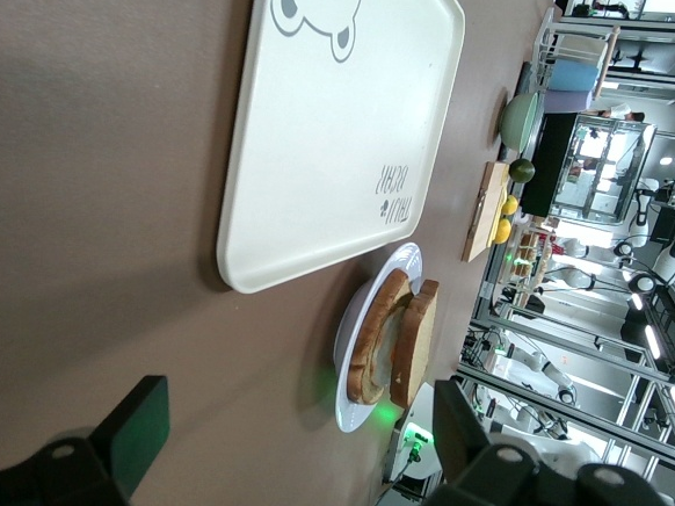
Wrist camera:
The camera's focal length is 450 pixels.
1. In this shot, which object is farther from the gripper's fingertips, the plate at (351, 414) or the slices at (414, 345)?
plate
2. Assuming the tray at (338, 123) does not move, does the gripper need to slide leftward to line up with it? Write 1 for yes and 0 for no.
0
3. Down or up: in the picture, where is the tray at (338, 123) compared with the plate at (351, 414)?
up
